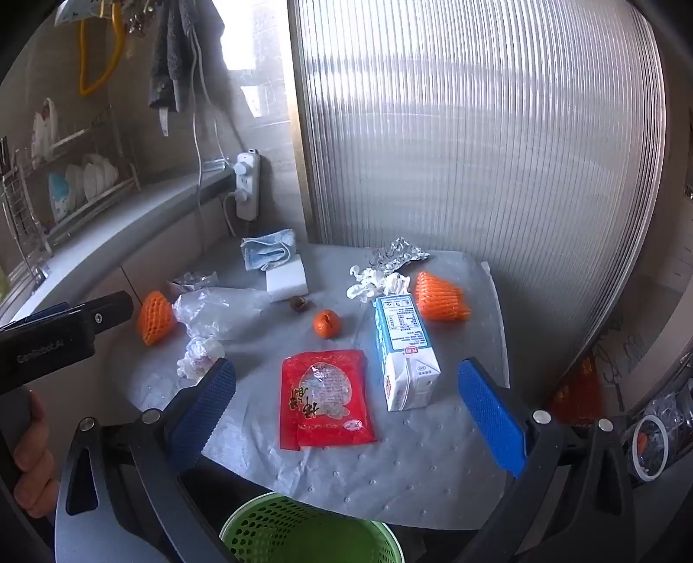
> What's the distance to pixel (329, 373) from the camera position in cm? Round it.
27 centimetres
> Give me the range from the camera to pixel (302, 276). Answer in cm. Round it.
40 centimetres
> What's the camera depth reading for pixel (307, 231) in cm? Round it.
54 centimetres
